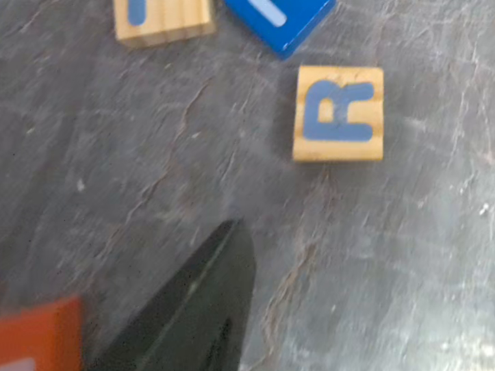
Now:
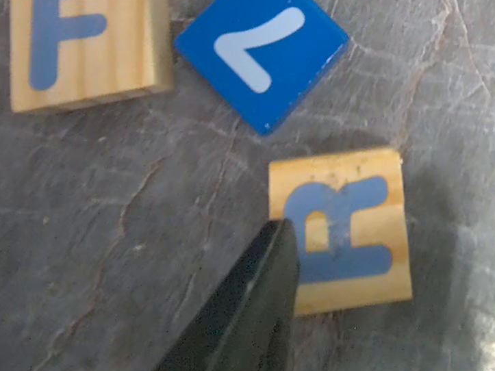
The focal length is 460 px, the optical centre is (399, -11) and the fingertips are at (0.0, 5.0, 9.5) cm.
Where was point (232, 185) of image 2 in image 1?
[258, 95]
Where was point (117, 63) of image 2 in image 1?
[184, 9]
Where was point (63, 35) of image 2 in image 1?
out of view
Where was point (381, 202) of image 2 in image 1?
[369, 98]
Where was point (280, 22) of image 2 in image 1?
out of view
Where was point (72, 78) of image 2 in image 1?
[155, 18]
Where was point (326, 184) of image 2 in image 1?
[335, 82]
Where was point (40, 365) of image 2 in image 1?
[133, 209]
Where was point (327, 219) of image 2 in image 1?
[333, 104]
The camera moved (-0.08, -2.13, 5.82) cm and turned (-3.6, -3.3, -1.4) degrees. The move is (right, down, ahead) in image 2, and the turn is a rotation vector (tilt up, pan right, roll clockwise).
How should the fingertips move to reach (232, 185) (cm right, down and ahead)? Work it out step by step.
Same point in image 1: (258, 95)
Lens distortion: small
With the camera's turn undone = (258, 95) rotated by (3.6, 3.3, 1.4) degrees = (286, 60)
Disparity in y = 60 − 185 = -125 px
Pixels from centre = 60 − (-11) = 71 px
Depth = (focal length × move down − pixels from centre × move ahead) ÷ disparity = (460 × (-2.13) − 71 × 5.82) ÷ (-125) = (-979.8 − 413.22) ÷ (-125) = -1393.02 ÷ (-125) = 11.1 cm
Right of the camera ≈ -4.0 cm
Down from the camera ≈ 4.4 cm
Offset = (right, down, depth) − fingertips = (-4.0, 4.4, 11.1) − (0.0, 5.0, 9.5) = (-4.0, -0.6, 1.6) cm
Between the fingers? no
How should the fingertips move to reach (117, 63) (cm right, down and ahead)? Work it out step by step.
Same point in image 1: (184, 9)
Lens distortion: small
With the camera's turn undone = (184, 9) rotated by (3.6, 3.3, 1.4) degrees = (215, -25)
Disparity in x = 215 − 117 = 98 px
Pixels from centre = 215 − 399 = -184 px
Depth = (focal length × move right − pixels from centre × move ahead) ÷ disparity = (460 × (-0.08) − (-184) × 5.82) ÷ 98 = (-36.8 − (-1070.88)) ÷ 98 = 1034.08 ÷ 98 = 10.6 cm
Right of the camera = (x − centre x) × depth ÷ focal length = (117 − 399) × 10.6 ÷ 460 = -6.5 cm
Down from the camera = (y − centre y) × depth ÷ focal length = (63 − (-11)) × 10.6 ÷ 460 = 1.7 cm
Offset = (right, down, depth) − fingertips = (-6.5, 1.7, 10.6) − (0.0, 5.0, 9.5) = (-6.5, -3.3, 1.1) cm
Between the fingers? no
